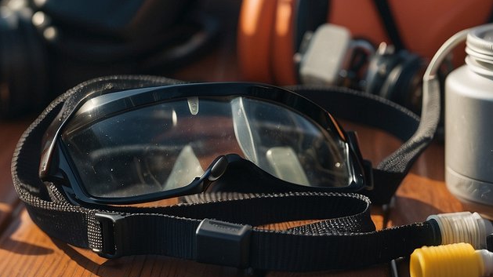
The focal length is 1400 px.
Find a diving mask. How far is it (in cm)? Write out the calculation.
Location: (196, 146)
Endpoints: (42, 148), (356, 143)
Apparent span = √((356 − 42)² + (148 − 143)²) = 314 px
Real span ≈ 17.4 cm
Distance = focal length × real span ÷ apparent span = 1400 × 17.4 ÷ 314 = 77.6 cm
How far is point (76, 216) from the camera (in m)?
0.75
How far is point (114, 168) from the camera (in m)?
0.77
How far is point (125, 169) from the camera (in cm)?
77.3
